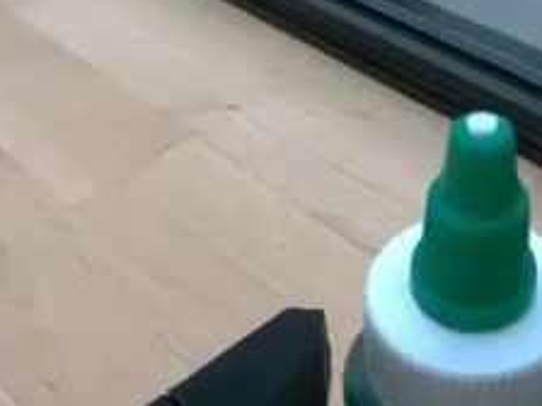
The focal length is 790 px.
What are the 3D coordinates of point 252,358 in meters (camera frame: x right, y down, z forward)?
(-0.002, 0.016, 0.085)

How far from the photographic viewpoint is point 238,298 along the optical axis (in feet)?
0.72

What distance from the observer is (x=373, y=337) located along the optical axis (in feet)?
0.32

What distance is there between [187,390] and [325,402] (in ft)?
0.09

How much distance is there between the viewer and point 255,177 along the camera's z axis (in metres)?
0.26

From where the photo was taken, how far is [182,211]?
25.0 cm

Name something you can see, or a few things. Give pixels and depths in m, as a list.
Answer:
- green-capped food coloring bottle (473, 387): 0.090 m

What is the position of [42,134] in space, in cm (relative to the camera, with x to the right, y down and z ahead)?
(-7.7, -2.4, 28.8)

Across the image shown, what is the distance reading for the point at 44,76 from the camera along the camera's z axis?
0.32m

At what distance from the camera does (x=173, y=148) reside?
273 millimetres

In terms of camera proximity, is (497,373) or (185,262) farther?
(185,262)

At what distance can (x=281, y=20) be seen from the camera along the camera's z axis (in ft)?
1.05

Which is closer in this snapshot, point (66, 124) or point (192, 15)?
point (66, 124)

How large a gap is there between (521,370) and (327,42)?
0.23m

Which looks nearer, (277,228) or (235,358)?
(235,358)

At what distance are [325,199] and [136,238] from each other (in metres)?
0.06

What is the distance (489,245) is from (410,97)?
0.658 ft

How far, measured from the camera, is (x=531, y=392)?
91 mm
